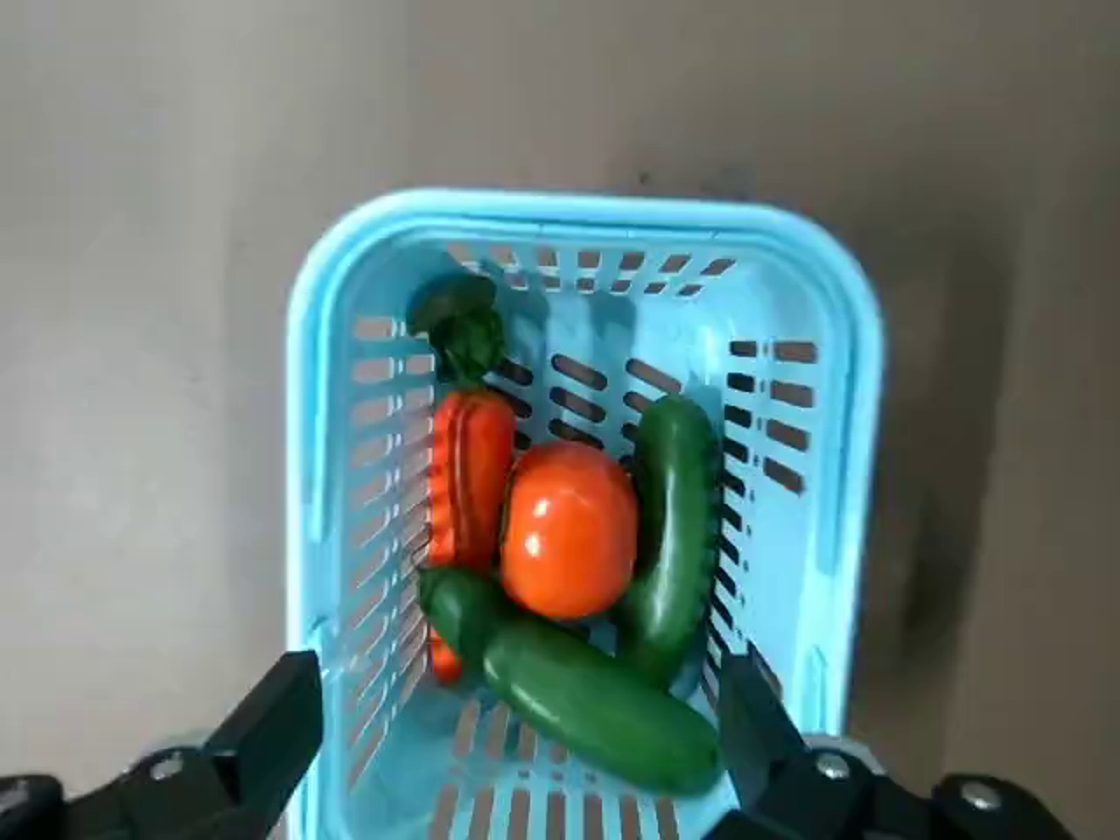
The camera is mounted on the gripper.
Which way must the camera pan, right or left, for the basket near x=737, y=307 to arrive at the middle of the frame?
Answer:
right
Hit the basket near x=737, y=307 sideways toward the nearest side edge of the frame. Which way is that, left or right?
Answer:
right
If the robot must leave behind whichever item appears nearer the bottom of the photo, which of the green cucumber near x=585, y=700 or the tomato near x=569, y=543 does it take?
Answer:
the tomato
